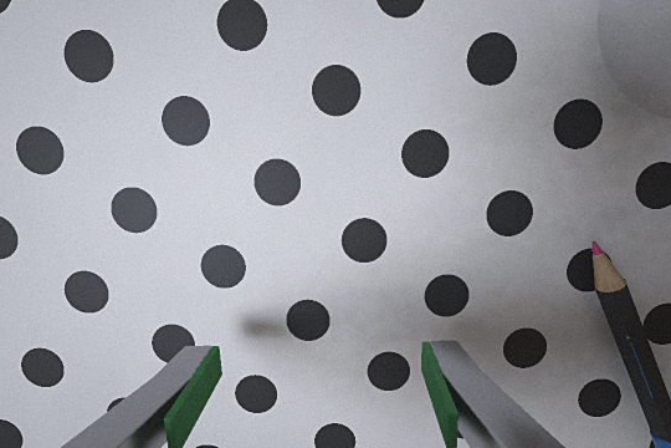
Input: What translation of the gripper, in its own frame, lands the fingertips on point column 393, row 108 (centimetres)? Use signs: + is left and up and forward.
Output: -2.3, 7.6, 2.5
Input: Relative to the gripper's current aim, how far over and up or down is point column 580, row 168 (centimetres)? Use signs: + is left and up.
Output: -8.7, 5.7
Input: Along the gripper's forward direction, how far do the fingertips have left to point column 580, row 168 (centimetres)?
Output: 2.4
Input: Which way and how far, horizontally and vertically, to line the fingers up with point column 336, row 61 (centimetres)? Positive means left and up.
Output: -0.4, 9.1
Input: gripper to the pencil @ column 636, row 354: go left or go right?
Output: right
